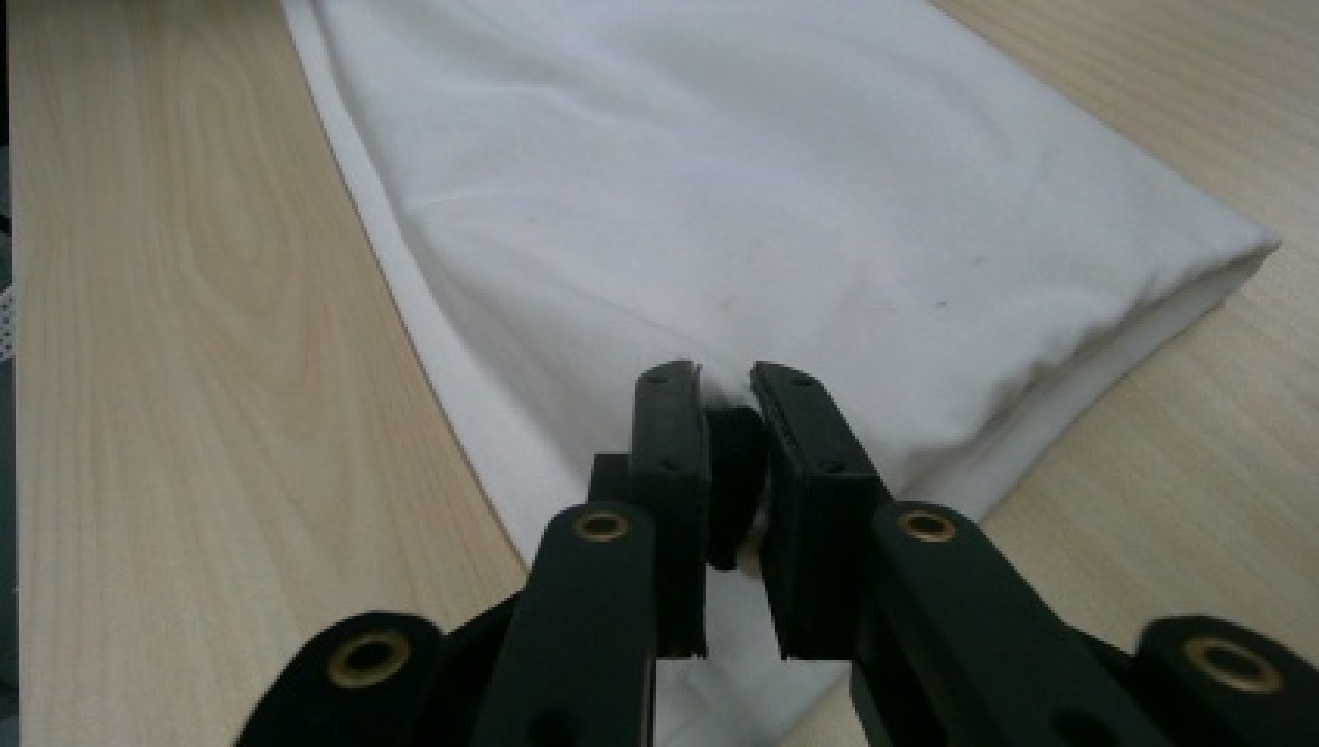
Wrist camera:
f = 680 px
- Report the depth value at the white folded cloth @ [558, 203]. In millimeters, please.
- ~185 mm
